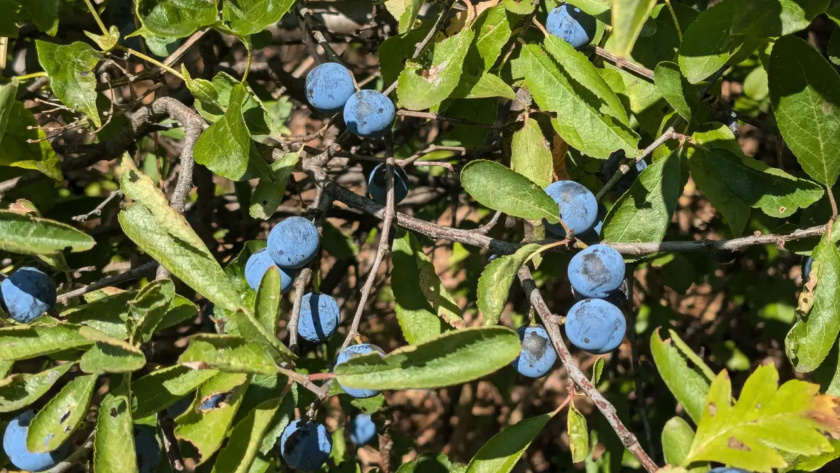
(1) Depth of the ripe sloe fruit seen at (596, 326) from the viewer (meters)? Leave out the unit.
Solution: 0.217
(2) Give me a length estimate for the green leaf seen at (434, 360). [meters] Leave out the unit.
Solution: 0.034
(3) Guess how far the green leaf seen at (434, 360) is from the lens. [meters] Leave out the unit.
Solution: 0.185
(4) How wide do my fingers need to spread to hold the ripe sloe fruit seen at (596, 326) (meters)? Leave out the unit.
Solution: 0.012
